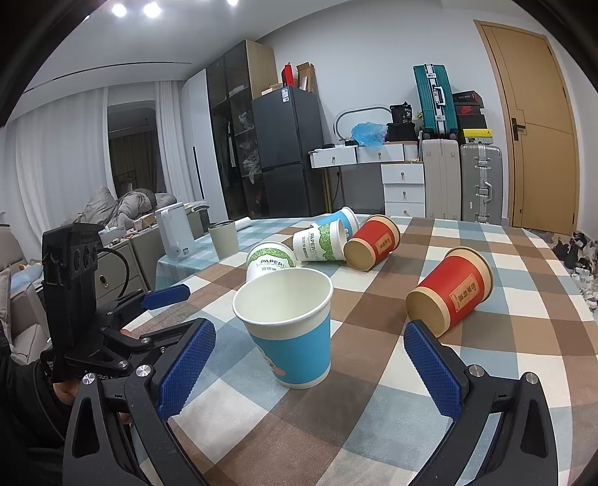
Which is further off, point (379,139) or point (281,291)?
I think point (379,139).
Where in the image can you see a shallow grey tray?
The camera can't see the shallow grey tray from here.
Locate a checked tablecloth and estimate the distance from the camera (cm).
(392,411), 14 centimeters
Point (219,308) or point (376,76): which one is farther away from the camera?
The farther one is point (376,76).
